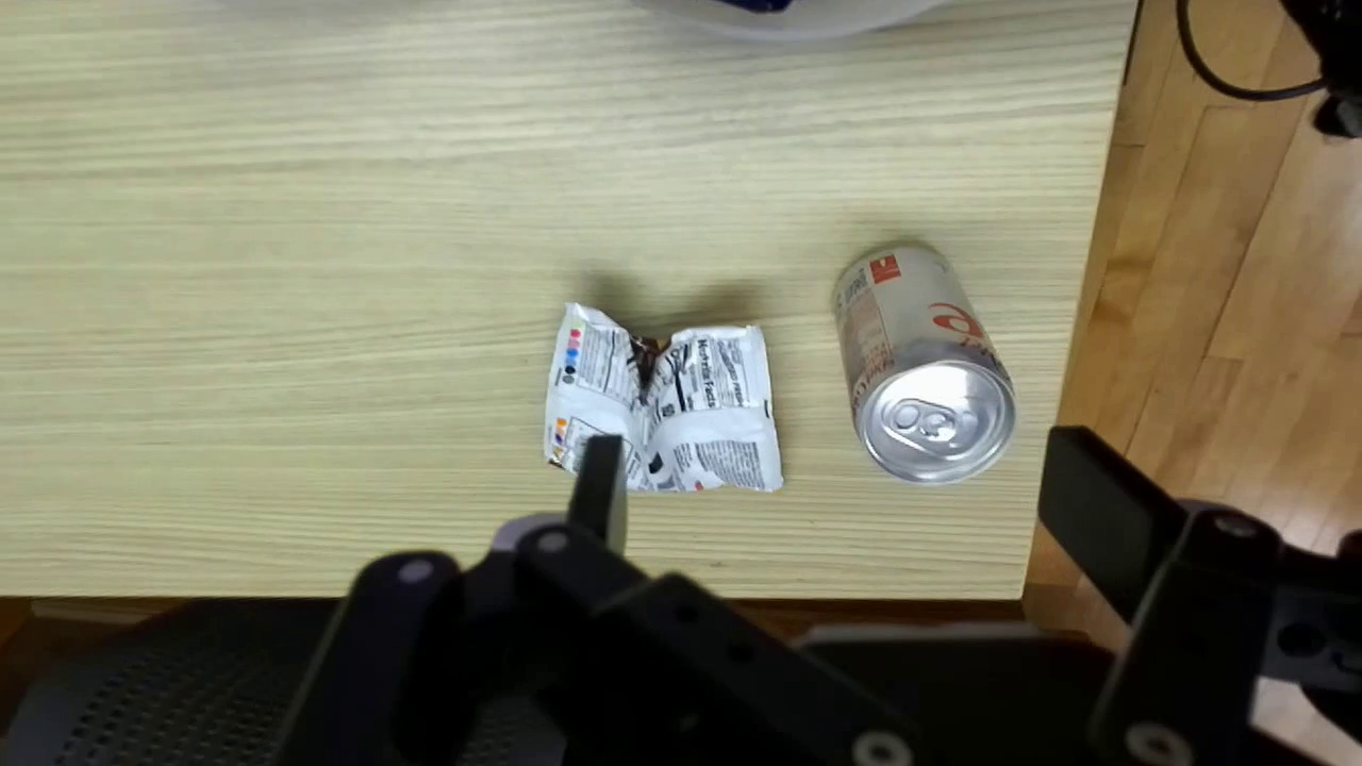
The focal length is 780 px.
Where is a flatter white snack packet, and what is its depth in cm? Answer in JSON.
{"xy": [674, 395], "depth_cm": 36.3}
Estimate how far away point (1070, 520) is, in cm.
14.8
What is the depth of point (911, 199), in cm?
34.0
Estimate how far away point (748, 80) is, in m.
0.321
